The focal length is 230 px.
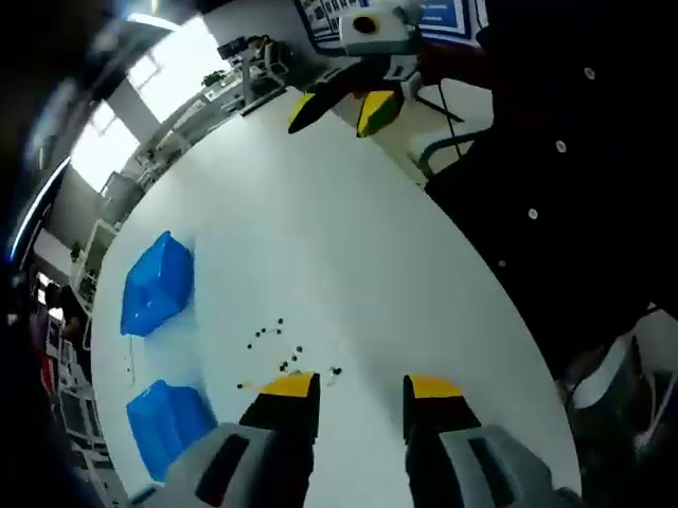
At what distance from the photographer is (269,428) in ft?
0.211

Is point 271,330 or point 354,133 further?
point 354,133

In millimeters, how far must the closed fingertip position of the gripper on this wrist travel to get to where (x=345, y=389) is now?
61

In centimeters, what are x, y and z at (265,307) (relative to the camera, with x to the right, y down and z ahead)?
(-9.1, 3.3, 21.2)

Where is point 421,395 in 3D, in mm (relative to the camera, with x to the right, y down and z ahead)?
(29, 53, 85)

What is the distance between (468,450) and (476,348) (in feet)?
0.432

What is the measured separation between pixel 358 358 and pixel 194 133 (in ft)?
7.106

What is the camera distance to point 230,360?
198 millimetres

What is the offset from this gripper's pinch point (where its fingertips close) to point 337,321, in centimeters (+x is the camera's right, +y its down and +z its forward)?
(-1.3, -1.0, 6.7)

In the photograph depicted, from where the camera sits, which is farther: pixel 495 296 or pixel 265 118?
pixel 265 118

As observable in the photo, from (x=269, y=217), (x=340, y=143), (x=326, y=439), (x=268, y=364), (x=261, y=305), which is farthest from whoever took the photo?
(x=340, y=143)

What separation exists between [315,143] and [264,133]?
0.586 feet

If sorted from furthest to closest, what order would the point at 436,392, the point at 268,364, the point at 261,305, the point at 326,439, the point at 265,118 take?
the point at 265,118
the point at 261,305
the point at 268,364
the point at 326,439
the point at 436,392

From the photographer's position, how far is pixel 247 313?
8.45 inches

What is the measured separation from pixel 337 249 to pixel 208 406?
0.774ft

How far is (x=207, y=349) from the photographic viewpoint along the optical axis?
0.209 m

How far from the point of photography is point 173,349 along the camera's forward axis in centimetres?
22.2

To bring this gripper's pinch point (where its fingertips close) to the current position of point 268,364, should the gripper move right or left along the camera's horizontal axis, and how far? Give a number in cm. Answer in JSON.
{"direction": "left", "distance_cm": 8.0}

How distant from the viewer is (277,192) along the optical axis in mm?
280

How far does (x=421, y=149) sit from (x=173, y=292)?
18.82 inches

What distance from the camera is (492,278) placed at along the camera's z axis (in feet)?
0.571

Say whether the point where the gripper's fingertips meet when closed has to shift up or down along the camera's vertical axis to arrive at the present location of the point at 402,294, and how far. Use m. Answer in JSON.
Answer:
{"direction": "up", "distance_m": 0.034}

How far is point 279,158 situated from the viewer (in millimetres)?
318

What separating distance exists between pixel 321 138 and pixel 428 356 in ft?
1.139

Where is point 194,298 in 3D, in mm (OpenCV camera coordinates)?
(-216, 32, 243)

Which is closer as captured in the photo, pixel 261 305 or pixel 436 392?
pixel 436 392

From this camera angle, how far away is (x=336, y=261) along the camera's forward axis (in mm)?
214
